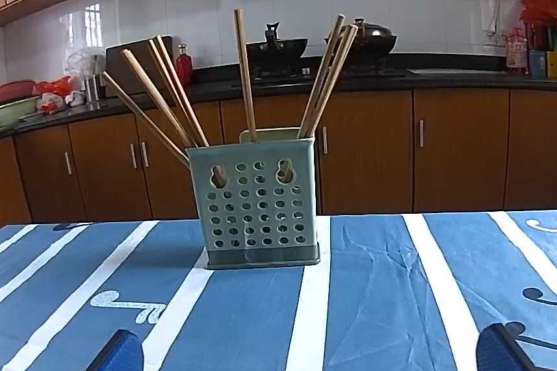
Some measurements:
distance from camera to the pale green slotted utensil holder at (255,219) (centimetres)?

Somewhere near 42.3 cm.

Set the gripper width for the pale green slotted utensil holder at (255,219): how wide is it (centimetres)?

Probably around 12.6 cm.

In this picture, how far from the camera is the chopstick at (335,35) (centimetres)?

Looks like 33.7 cm.

